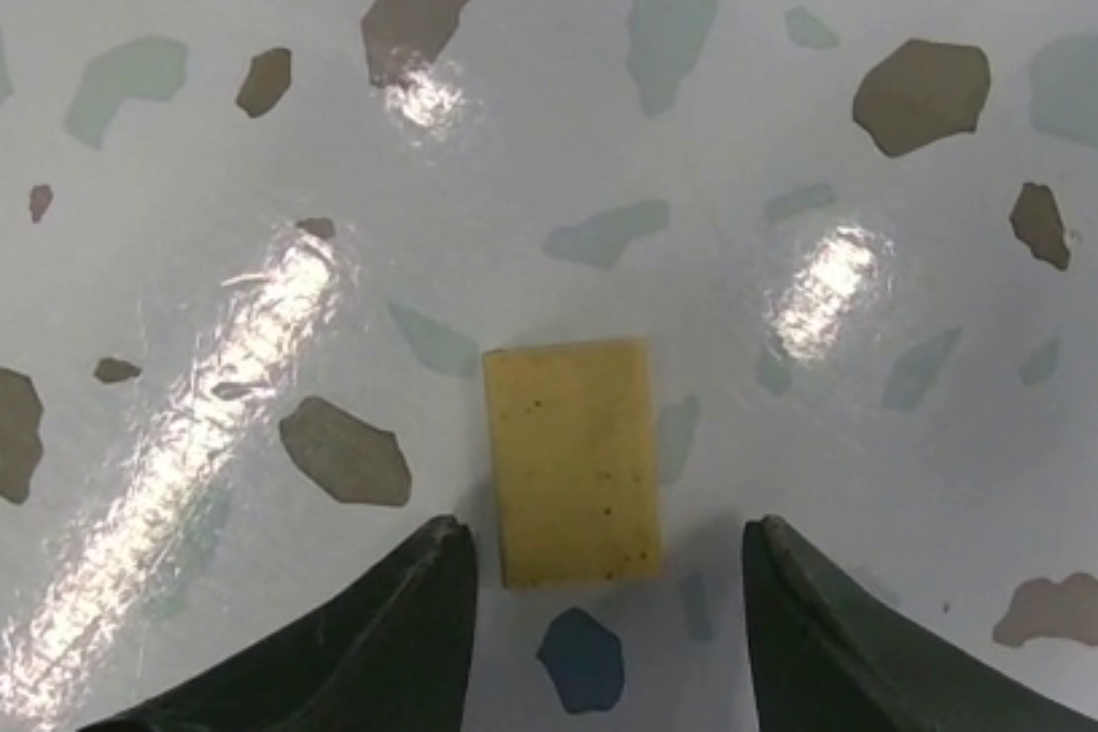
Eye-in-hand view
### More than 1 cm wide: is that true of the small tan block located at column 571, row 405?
Yes.

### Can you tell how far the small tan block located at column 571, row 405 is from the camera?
14 cm.

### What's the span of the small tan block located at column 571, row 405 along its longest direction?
3 cm.

